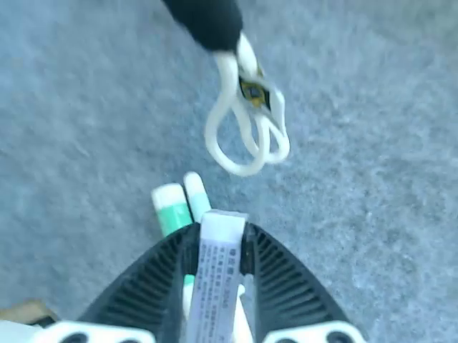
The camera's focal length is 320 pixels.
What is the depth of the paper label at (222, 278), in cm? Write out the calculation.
Physical size ≈ 1.6 cm
Opposite edges: (196, 275), (239, 281)
Apparent size = √((239 − 196)² + (281 − 275)²) = 43 px
Depth = focal length × physical size / apparent size = 320 × 1.6 / 43 = 11.9 cm
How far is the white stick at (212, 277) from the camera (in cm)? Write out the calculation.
Physical size ≈ 1.6 cm
Opposite edges: (196, 275), (238, 281)
Apparent size = √((238 − 196)² + (281 − 275)²) = 42 px
Depth = focal length × physical size / apparent size = 320 × 1.6 / 42 = 12.2 cm
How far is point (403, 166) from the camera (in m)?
0.192
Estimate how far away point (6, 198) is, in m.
0.230
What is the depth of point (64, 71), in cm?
23.8
